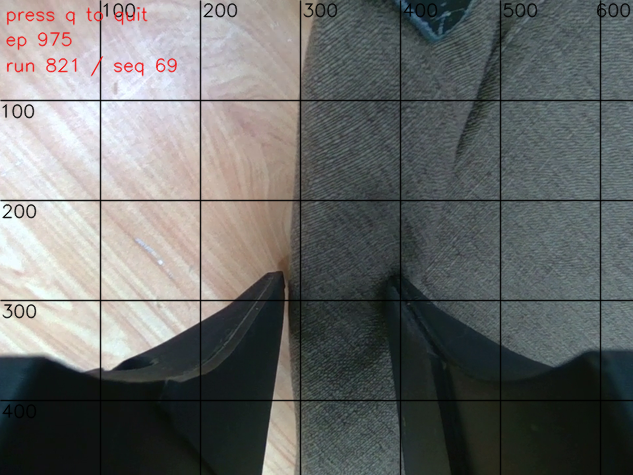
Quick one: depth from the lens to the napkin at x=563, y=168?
14.9 cm.
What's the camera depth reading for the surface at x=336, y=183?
13.6 cm.
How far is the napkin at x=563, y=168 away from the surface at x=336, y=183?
8.4 cm.
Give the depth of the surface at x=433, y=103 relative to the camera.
13.3 cm.
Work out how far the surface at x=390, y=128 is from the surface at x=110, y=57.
8.8 cm.
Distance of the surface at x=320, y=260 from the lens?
14.2 cm.
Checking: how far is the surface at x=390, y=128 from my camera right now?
13.3 cm.
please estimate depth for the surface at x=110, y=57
13.1 cm.
